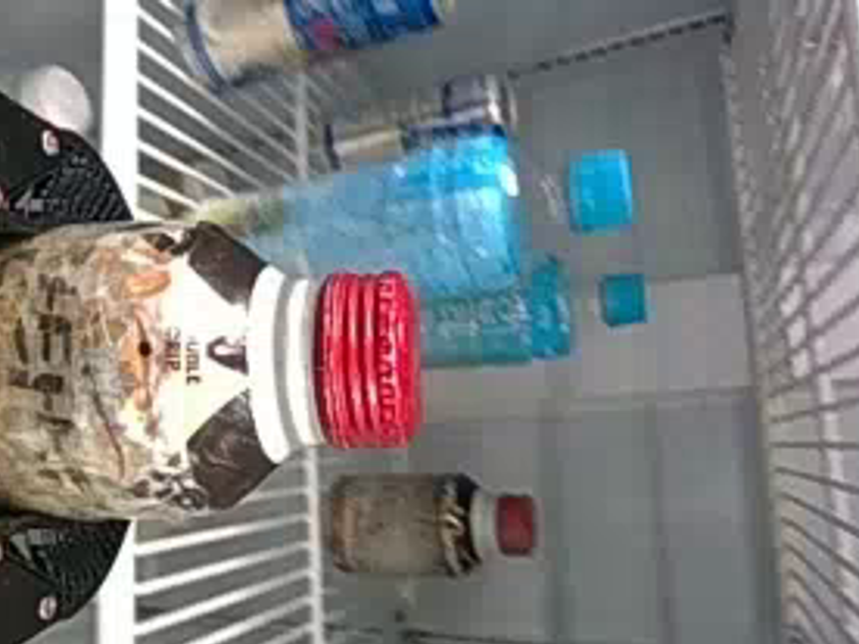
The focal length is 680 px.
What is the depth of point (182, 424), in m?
0.121
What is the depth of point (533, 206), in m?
0.277
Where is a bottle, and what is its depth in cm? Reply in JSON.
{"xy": [85, 371], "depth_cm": 11.9}
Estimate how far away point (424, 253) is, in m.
0.276
